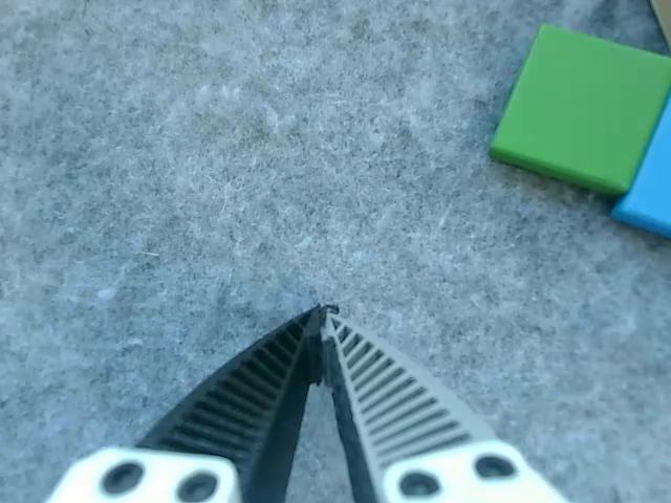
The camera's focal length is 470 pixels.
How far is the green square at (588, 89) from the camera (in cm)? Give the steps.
Real size ≈ 3.6 cm
Edge pixels: (561, 178), (604, 40)
Size in pixels = √((604 − 561)² + (178 − 40)²) = 145 px
Distance = focal length × real size ÷ size in pixels = 470 × 3.6 ÷ 145 = 11.7 cm
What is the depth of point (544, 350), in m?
0.125
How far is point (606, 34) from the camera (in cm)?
12.9
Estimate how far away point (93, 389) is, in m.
0.141
